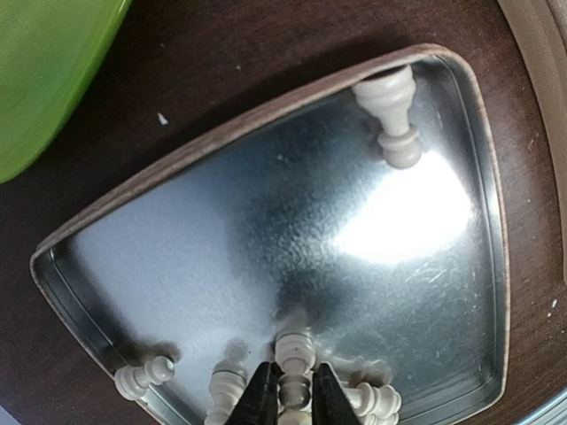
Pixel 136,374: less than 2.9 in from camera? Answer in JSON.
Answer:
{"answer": false}
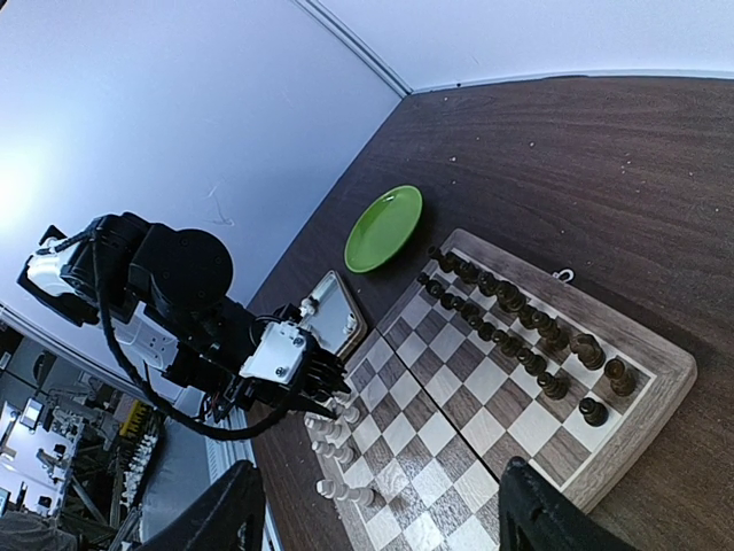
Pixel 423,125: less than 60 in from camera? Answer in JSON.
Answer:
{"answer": true}
